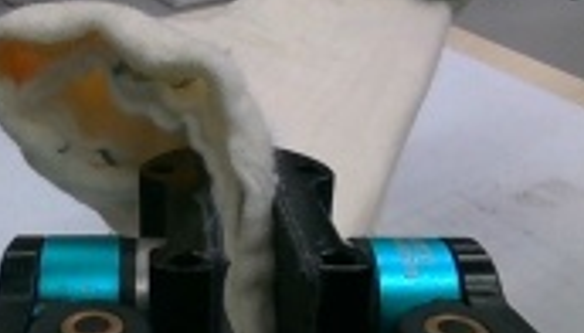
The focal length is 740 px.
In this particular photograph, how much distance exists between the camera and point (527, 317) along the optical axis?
38.0 cm

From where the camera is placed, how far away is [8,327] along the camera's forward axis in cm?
7.4

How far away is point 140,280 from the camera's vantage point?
8.1 centimetres

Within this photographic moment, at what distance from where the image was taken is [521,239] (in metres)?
0.44

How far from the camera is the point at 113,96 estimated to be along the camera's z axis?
10.2cm

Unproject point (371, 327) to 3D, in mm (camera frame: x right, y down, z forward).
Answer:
(8, 18, 84)

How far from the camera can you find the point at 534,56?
2582mm

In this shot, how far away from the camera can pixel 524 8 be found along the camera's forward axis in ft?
9.77

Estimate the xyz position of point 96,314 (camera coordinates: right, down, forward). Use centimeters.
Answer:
(-1.9, 1.4, 6.9)

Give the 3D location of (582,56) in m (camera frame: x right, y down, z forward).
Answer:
(0.936, -0.364, 2.651)

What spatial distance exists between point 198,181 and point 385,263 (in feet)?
0.09

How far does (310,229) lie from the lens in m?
0.09

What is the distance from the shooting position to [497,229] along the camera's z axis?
44.1 centimetres
